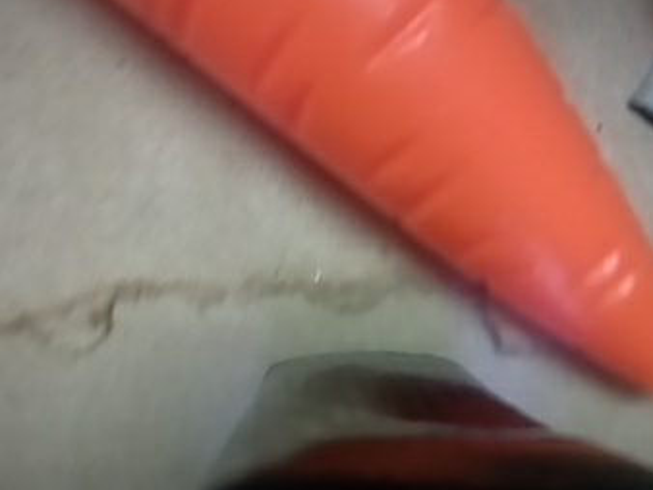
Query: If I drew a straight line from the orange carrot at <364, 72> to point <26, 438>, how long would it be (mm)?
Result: 47 mm
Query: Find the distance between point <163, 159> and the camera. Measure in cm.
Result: 6.7 cm
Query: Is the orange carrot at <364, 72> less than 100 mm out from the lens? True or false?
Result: true
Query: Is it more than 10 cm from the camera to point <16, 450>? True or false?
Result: false
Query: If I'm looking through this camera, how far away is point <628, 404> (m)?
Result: 0.062 m
